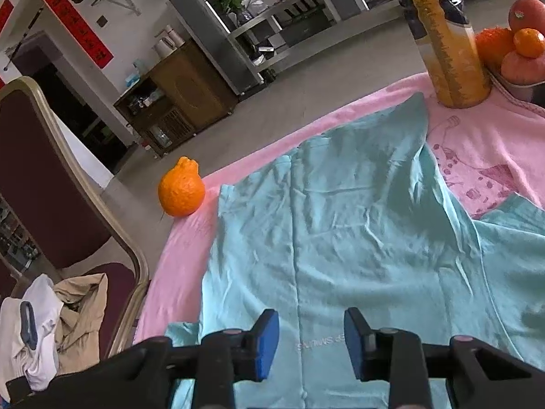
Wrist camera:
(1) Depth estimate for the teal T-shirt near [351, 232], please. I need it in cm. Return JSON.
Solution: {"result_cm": 39.5}
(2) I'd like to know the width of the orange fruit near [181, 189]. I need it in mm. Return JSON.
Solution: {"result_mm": 102}
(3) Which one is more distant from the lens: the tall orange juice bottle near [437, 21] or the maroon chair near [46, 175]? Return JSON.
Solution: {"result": "maroon chair"}
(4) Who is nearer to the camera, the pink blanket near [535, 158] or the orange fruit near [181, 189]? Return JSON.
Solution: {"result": "pink blanket"}
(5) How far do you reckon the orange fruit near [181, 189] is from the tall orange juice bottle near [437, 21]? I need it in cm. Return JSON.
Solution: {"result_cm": 51.7}
